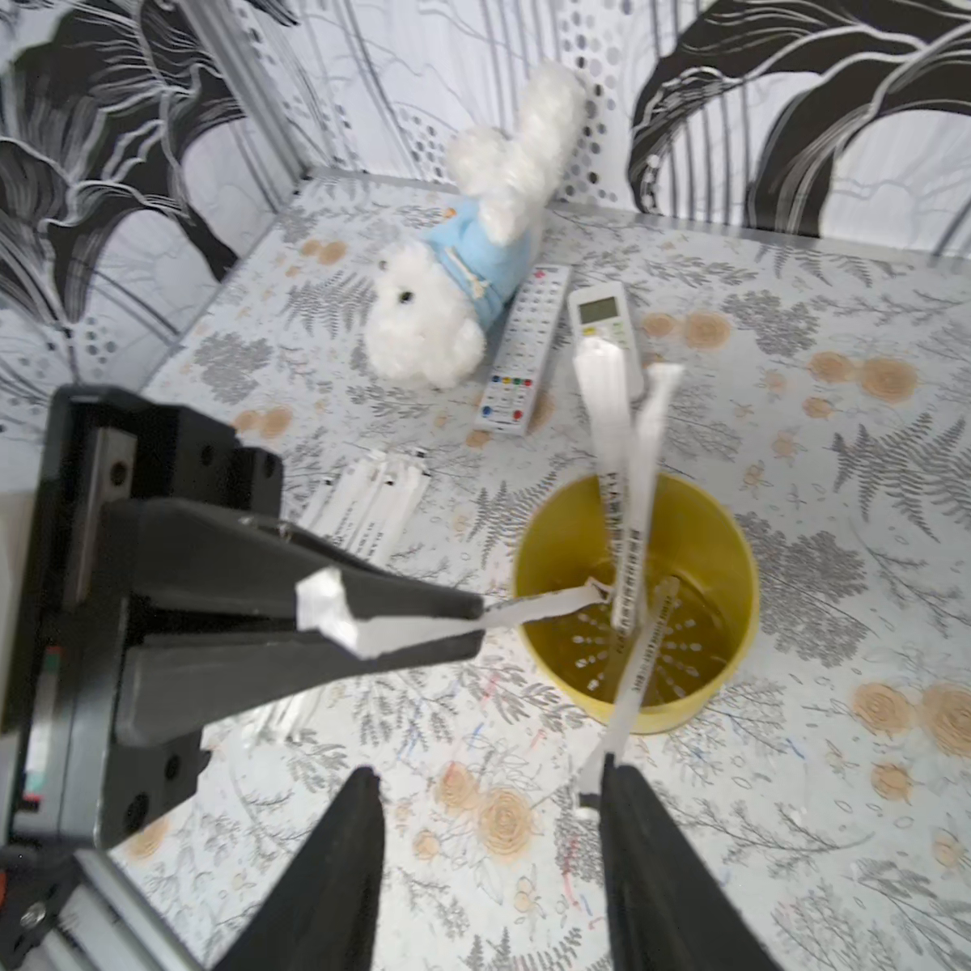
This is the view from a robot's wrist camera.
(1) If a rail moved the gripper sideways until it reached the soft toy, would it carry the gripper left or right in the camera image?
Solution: Left.
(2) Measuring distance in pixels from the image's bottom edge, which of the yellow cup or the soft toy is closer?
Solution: The yellow cup.
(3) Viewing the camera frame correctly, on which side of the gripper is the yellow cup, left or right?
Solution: Right.
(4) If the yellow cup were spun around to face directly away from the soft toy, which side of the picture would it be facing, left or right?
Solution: Right.
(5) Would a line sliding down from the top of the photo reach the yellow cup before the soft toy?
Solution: No.
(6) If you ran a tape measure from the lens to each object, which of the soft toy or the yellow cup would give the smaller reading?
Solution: The yellow cup.
